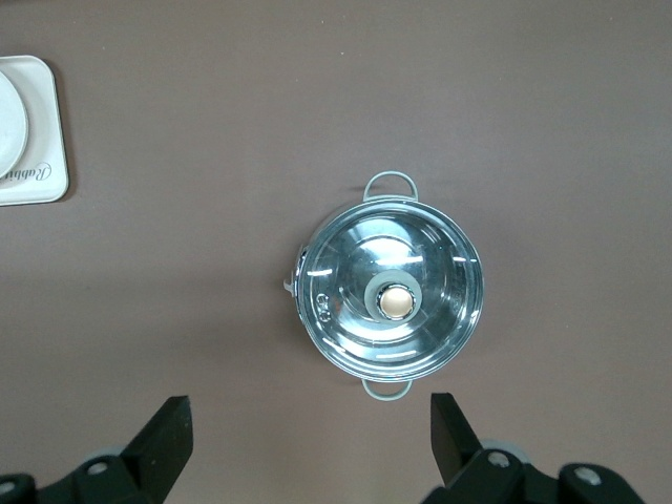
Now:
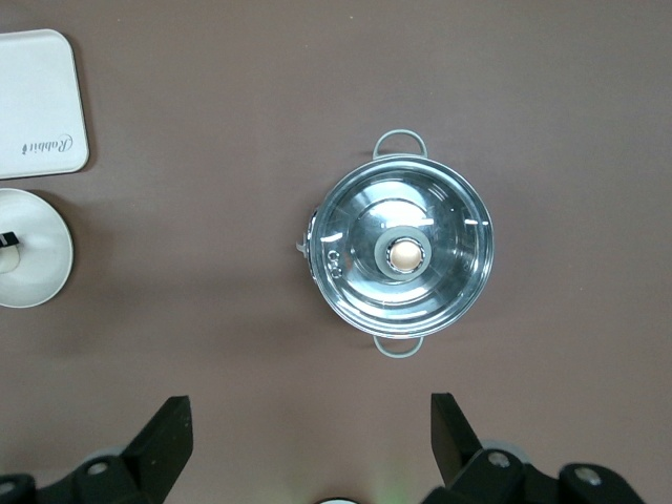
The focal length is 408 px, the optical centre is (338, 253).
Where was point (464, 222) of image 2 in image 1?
[453, 261]
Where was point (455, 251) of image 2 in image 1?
[443, 293]
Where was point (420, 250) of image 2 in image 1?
[411, 295]
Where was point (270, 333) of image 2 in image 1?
[255, 369]
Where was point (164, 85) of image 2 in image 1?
[149, 115]
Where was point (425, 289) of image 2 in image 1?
[415, 327]
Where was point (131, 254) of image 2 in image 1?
[111, 287]
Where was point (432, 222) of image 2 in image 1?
[421, 260]
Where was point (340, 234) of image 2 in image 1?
[329, 270]
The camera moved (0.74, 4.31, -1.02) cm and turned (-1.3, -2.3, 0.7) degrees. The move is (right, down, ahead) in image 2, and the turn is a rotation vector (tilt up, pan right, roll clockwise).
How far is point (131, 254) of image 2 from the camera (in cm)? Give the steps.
Same point in image 1: (111, 287)
Lens distortion: small
Corrected for the turn = (111, 287) rotated by (1.3, 2.3, -0.7) degrees = (133, 280)
Shift in y = 280 - 254 = 26 px
Pixels from centre = 280 - 253 = 27 px
Depth = (focal length · move down - pixels from centre · move ahead) / shift = (408 · 4.31 - 27 · (-1.02)) / 26 = (1758.48 - (-27.54)) / 26 = 1786.02 / 26 = 68.7 cm
